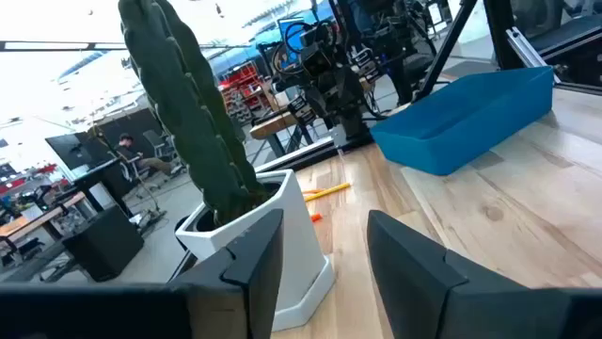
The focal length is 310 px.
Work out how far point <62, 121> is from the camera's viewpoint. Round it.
Around 3.8 m.
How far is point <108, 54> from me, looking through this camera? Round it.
The camera is 4.1 m from point <108, 54>.
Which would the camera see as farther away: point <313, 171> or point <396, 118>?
Point <313, 171> lies farther out.
